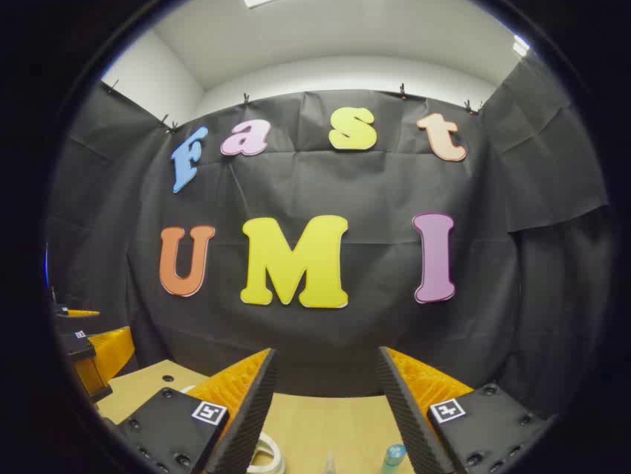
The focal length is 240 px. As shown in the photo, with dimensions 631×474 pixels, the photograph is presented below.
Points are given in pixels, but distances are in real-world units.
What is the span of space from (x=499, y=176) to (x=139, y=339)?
1784 mm

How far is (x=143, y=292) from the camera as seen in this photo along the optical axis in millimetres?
848

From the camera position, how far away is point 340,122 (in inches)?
35.05

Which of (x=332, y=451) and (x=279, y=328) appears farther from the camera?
(x=279, y=328)

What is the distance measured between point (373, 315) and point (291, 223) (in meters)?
0.423

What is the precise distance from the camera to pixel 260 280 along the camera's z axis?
0.772 metres

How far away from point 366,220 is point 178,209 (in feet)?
2.477

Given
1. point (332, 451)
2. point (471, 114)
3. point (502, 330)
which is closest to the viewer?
point (332, 451)

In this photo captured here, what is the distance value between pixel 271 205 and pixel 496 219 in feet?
2.769

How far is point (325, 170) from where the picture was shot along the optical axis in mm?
837

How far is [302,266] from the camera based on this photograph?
76.0cm

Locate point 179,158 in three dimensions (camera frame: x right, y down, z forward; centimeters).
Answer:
(-63.4, -44.1, 97.5)

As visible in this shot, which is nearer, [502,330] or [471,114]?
[502,330]

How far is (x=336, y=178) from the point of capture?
0.825 m

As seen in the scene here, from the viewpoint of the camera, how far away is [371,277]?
71.8 cm

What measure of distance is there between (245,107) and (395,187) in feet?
2.676

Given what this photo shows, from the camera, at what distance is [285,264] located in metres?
0.770

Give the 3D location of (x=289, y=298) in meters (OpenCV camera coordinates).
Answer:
(-0.082, 0.214, 0.744)

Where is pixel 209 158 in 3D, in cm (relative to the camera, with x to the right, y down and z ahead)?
(-45.5, -39.9, 94.6)

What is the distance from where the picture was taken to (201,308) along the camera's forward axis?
0.796 m

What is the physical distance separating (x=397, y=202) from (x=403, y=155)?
0.232 m

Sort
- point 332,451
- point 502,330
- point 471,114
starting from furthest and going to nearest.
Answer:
point 471,114
point 502,330
point 332,451

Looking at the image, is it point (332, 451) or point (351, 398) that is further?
point (351, 398)
